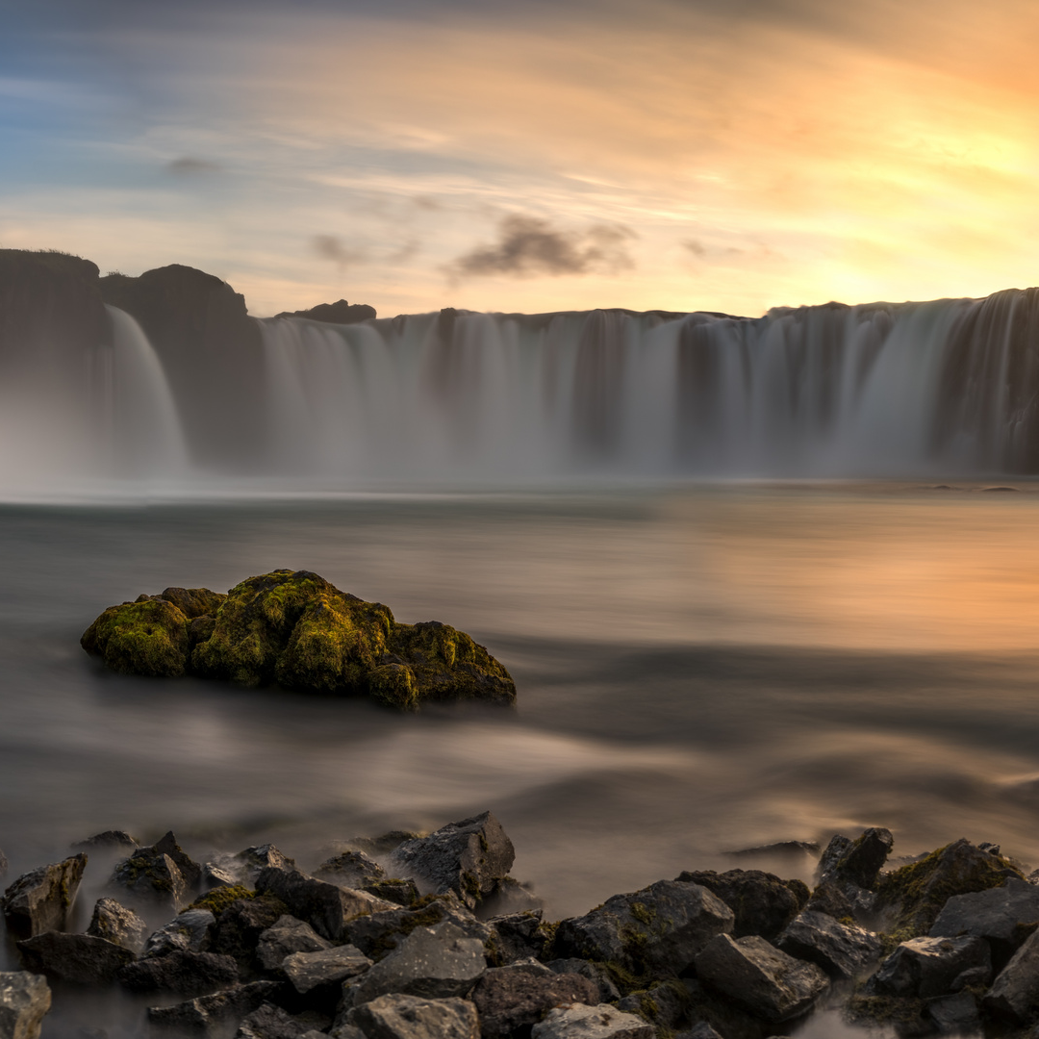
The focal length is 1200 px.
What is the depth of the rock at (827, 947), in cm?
370.1
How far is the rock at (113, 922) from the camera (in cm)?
381.4
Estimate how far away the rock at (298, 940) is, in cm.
359.6
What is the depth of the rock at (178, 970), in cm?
350.4
